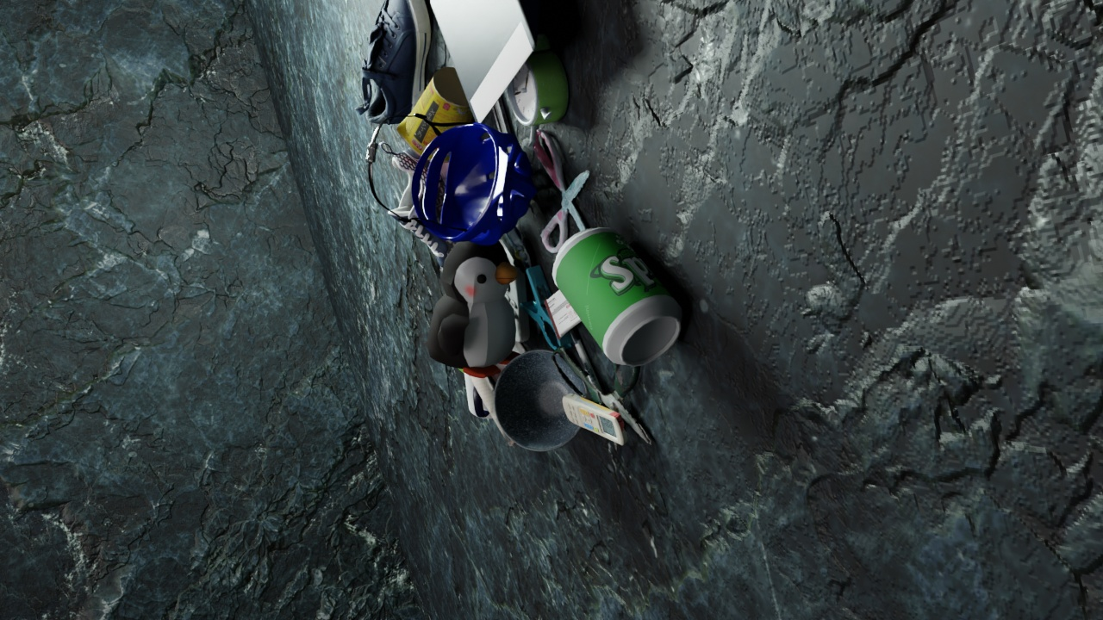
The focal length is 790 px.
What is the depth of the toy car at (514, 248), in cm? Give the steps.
Opposite edges: (507, 231), (527, 268)
Actual span: about 5.8 cm
Span in pixels = sqrt((527 - 507)^2 + (268 - 231)^2) = 42 px
Distance from the camera = focal length * actual span / span in pixels = 790 * 5.8 / 42 = 109.1 cm
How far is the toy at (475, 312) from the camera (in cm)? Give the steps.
Opposite edges: (470, 242), (470, 368)
Actual span: about 17.7 cm
Span in pixels = 368 - 242 = 126 px
Distance from the camera = focal length * actual span / span in pixels = 790 * 17.7 / 126 = 111.0 cm
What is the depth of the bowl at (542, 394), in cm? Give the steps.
Opposite edges: (536, 349), (536, 451)
Actual span: about 14.0 cm
Span in pixels = 451 - 349 = 102 px
Distance from the camera = focal length * actual span / span in pixels = 790 * 14.0 / 102 = 108.4 cm
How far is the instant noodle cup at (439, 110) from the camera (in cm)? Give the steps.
Opposite edges: (397, 132), (463, 91)
Actual span: about 11.2 cm
Span in pixels = sqrt((463 - 397)^2 + (132 - 91)^2) = 78 px
Distance from the camera = focal length * actual span / span in pixels = 790 * 11.2 / 78 = 113.4 cm
